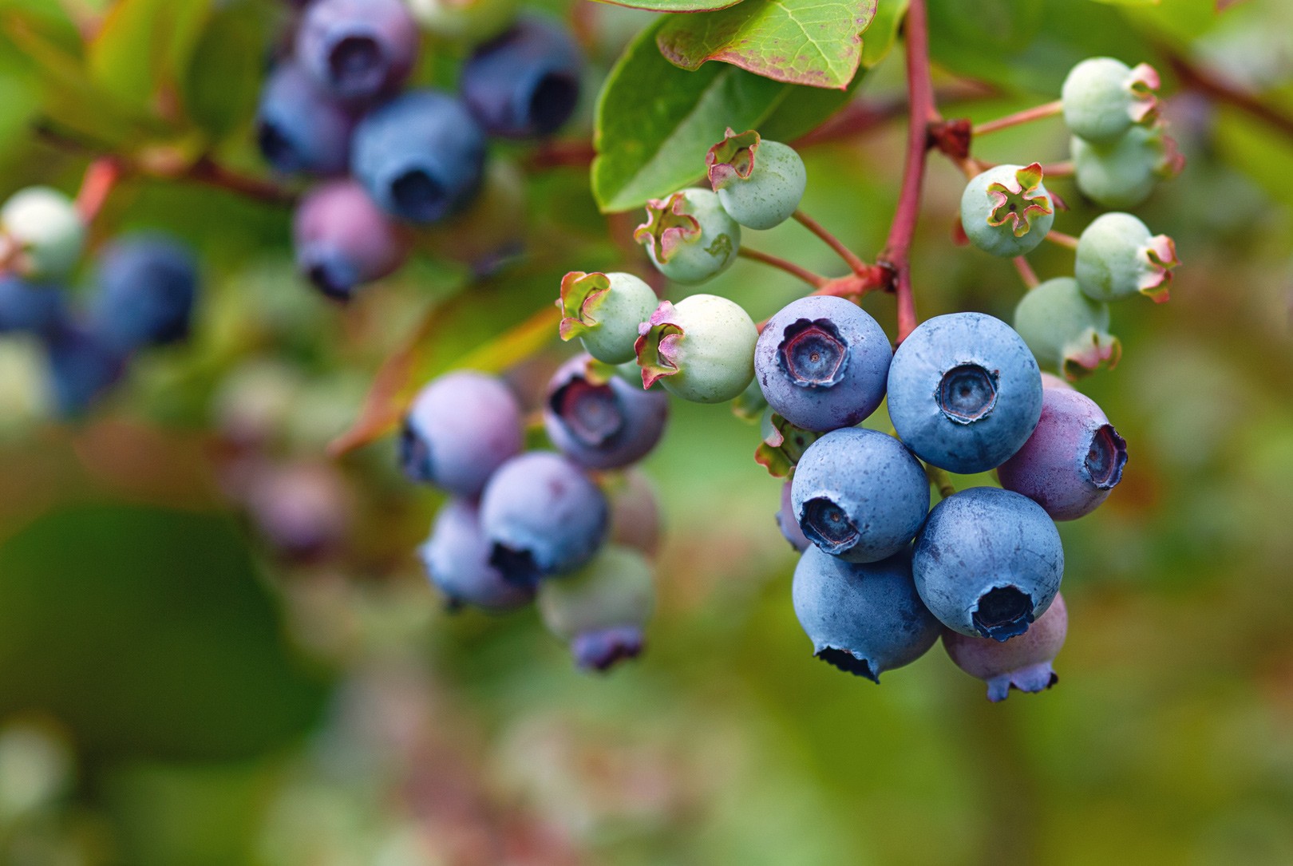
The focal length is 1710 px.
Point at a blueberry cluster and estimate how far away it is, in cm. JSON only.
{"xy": [544, 503], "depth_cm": 19.1}
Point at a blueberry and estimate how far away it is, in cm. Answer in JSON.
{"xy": [963, 392], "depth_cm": 14.9}
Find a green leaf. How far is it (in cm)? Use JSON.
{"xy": [686, 119], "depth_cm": 17.7}
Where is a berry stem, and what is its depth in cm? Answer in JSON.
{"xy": [1020, 118], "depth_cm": 17.6}
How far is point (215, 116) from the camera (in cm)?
23.7
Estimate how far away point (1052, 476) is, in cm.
15.5
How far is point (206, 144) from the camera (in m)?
0.241
